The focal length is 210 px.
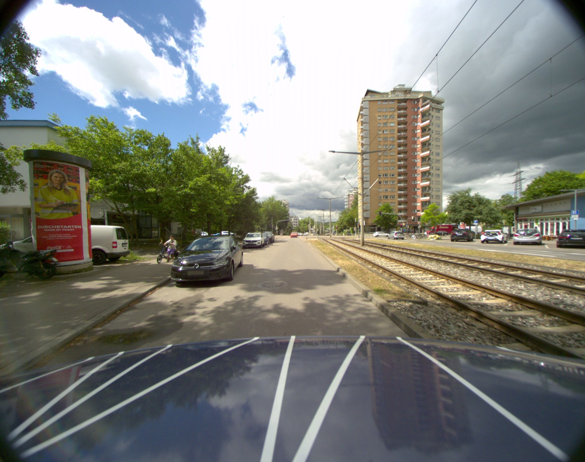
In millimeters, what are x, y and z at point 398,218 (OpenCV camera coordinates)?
(40029, -5838, 78690)

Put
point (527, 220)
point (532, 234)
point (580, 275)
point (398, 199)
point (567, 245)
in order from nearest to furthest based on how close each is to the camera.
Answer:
point (580, 275) < point (567, 245) < point (532, 234) < point (527, 220) < point (398, 199)

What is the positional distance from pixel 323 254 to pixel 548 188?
6045 cm

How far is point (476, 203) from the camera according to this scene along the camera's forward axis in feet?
119

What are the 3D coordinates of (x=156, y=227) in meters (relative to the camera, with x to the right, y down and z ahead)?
(-18.54, -0.77, 27.69)

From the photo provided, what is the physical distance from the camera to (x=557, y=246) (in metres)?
16.4

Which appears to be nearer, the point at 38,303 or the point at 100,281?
the point at 38,303

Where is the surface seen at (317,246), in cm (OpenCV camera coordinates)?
(227, 120, 1940)

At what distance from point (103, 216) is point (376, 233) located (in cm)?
5605

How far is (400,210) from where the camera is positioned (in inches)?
3133

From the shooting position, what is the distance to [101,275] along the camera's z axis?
766 centimetres

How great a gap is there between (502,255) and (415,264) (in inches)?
221

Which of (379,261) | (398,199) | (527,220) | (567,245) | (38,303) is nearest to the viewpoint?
(38,303)

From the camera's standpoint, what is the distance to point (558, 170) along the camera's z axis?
145ft

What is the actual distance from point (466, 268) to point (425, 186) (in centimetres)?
8448

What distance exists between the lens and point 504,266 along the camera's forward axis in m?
8.51

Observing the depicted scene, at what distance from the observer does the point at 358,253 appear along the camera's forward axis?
15.0 m

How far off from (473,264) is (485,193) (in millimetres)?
37300

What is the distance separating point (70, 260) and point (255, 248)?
45.3ft

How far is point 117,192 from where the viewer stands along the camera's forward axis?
59.2 ft

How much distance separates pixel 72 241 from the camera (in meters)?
7.20

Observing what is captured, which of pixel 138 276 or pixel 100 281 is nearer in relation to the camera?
pixel 100 281

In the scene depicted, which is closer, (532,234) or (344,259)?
(344,259)
